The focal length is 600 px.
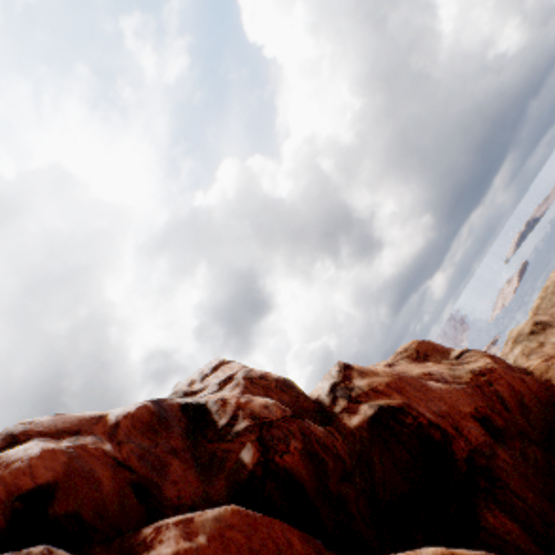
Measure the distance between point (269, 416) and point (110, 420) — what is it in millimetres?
2973

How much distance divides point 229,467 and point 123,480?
216 cm

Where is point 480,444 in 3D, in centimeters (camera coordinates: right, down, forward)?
(450, 371, 1256)

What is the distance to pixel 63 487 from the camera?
789 cm

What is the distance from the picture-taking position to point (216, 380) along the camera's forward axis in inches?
576

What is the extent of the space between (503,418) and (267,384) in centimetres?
597

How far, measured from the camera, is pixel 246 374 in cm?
1404

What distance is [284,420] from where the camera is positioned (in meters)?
11.5

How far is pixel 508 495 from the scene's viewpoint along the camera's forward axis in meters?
11.0

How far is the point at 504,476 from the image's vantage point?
452 inches

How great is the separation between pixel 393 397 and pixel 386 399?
0.17 meters

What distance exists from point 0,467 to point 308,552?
4.15 meters

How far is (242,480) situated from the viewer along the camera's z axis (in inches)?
388

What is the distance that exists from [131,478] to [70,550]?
1.48 metres

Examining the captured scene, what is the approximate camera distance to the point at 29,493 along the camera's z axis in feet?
24.9

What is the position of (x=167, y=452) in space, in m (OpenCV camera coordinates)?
(-1.89, 3.07, 10.31)

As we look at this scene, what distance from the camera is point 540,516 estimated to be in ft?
36.8

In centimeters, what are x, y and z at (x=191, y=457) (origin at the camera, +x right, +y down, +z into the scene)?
(-154, 330, 1070)
